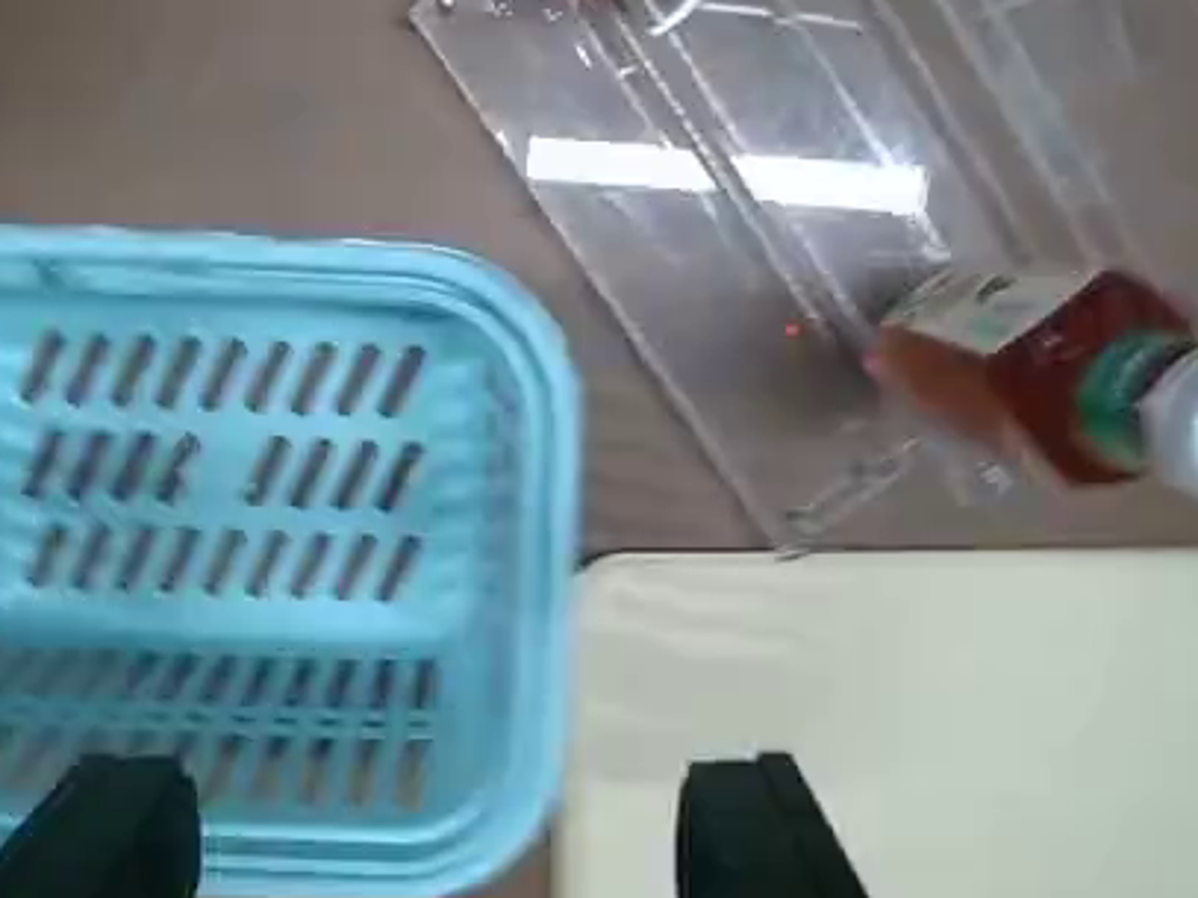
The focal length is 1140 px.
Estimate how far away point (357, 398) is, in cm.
55.5
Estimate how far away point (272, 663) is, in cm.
54.7
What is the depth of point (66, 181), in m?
0.539
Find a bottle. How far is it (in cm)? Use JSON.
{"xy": [1081, 375], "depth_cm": 33.6}
